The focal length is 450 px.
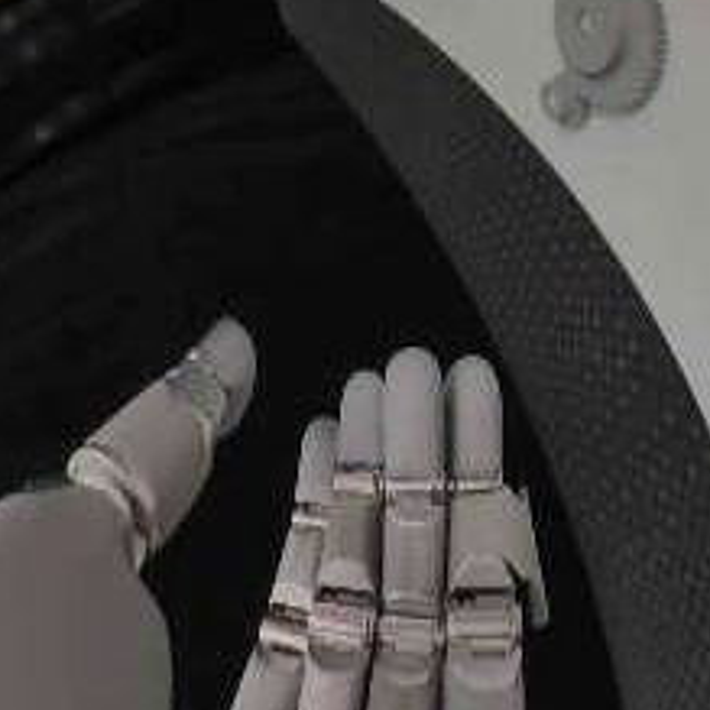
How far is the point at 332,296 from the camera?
78.4 cm

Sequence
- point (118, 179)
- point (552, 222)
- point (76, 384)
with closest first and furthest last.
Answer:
point (552, 222)
point (76, 384)
point (118, 179)

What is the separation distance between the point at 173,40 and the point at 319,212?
0.690 m

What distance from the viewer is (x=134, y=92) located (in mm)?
1176

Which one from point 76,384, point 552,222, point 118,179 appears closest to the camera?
point 552,222

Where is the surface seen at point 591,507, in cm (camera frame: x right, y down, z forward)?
(15.8, 6.6, 27.3)

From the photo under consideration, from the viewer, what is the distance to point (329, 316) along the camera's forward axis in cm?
75.8

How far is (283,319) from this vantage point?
2.532 ft

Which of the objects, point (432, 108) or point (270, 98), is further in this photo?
point (270, 98)

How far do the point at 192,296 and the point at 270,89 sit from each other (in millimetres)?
598

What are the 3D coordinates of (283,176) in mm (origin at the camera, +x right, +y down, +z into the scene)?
(-137, -313, 961)

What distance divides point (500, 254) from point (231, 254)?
633mm

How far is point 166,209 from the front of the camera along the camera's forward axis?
3.082 feet

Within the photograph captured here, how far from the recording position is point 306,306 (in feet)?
2.573

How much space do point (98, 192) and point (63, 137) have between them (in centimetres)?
35.1

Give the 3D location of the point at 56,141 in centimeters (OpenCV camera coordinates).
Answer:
(-85.0, -60.2, 115.2)

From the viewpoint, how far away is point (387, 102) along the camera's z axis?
1.425 feet

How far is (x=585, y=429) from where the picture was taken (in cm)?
27.1

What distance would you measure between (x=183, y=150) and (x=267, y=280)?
454 mm

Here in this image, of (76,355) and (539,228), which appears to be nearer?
(539,228)

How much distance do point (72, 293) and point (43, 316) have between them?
0.079 meters

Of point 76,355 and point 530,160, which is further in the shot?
point 76,355

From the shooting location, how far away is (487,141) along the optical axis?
0.307 metres
